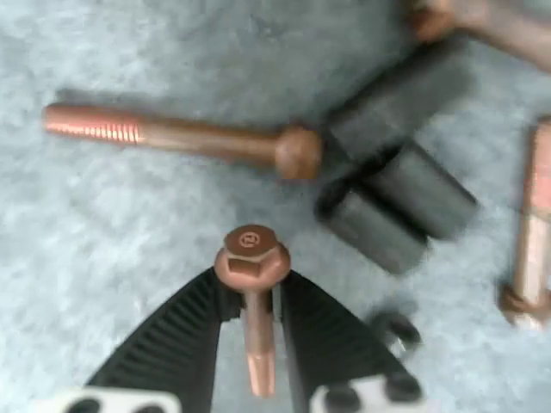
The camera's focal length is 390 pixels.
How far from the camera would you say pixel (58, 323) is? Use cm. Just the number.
15.3

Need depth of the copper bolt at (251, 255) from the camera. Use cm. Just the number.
10.7

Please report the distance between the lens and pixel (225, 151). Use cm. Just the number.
10.8

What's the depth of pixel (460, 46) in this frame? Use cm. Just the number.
10.5

